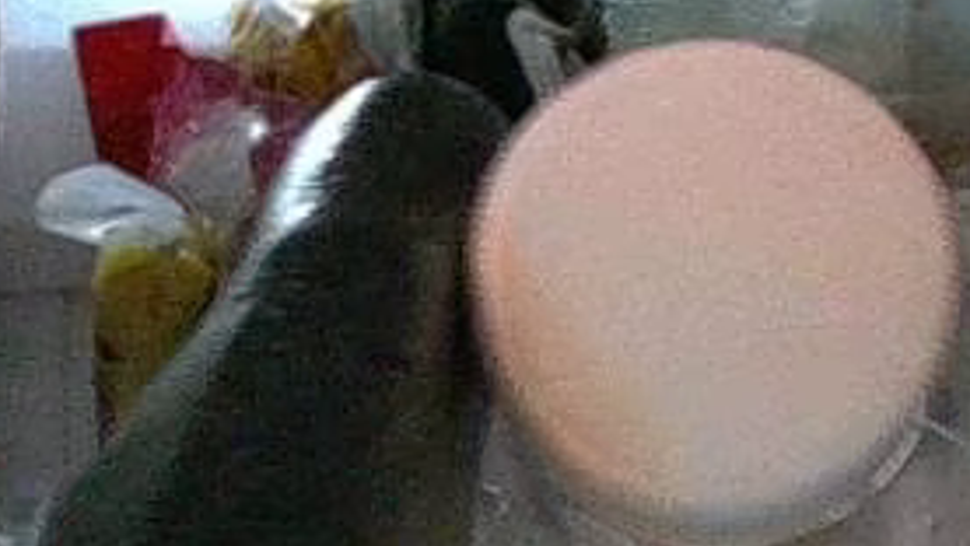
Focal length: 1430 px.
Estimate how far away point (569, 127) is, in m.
0.092
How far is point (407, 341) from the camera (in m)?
0.077
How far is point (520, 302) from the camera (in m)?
0.087
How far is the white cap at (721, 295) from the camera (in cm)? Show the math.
Physical span ~ 2.9 cm
Edge pixels: (477, 295), (954, 295)
Apparent span = 954 - 477 = 477 px
Distance = focal length * physical span / apparent span = 1430 * 2.9 / 477 = 8.7 cm
